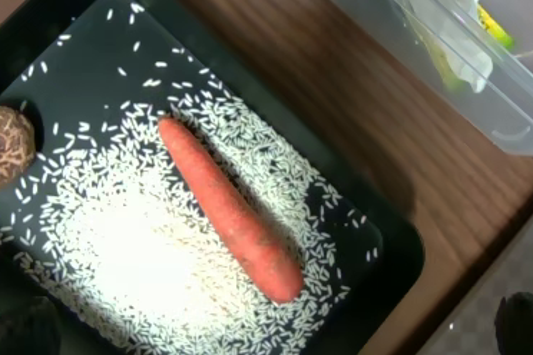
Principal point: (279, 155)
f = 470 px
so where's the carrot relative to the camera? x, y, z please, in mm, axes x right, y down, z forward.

-14, 54, 277

